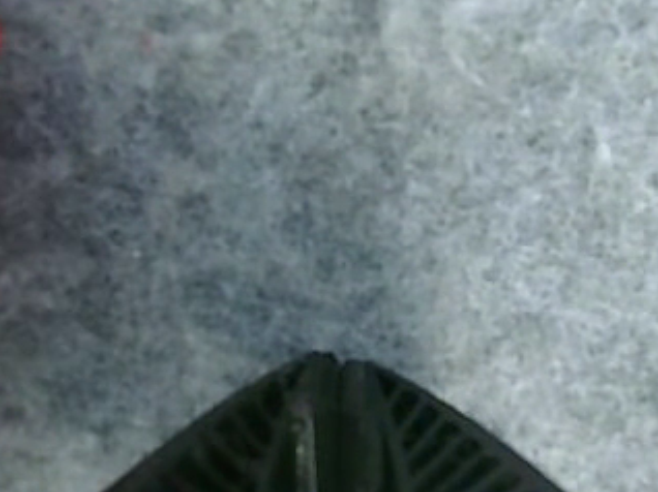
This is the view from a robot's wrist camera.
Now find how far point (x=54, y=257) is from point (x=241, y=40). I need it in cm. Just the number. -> 3.7
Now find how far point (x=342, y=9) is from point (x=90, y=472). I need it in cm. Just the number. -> 7.0
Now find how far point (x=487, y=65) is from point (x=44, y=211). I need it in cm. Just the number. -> 6.0
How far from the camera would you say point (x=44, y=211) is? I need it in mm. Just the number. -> 128
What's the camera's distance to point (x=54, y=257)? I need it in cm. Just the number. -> 12.8
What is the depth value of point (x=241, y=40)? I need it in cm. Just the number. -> 12.1
